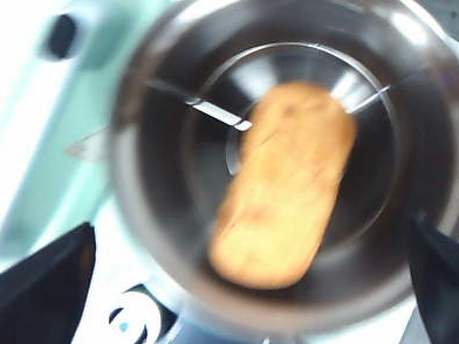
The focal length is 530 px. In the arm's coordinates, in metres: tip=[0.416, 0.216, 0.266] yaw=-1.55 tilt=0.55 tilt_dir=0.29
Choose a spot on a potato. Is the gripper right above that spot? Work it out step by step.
Potato: at (286, 185)
Where the gripper would land: (286, 221)
Gap right in the picture ≈ -0.001 m
Gap up in the picture ≈ 0.014 m
Picture right, in the arm's axes = (cos(yaw), sin(yaw)) = (cos(-1.55), sin(-1.55)) = (0.021, -1.000)
Picture up, in the arm's axes = (-sin(yaw), cos(yaw)) = (1.000, 0.021)
Move = gap right * picture right + gap up * picture up = -0.001 * (0.021, -1.000) + 0.014 * (1.000, 0.021) = (0.014, 0.001) m
Target = tip + move = (0.416, 0.216) + (0.014, 0.001) = (0.430, 0.217) m
Distance to move = sqrt(0.014^2 + 0.001^2) = 0.014 m
Lined up (within 0.02 m)? 0.014 < 0.02, so yes
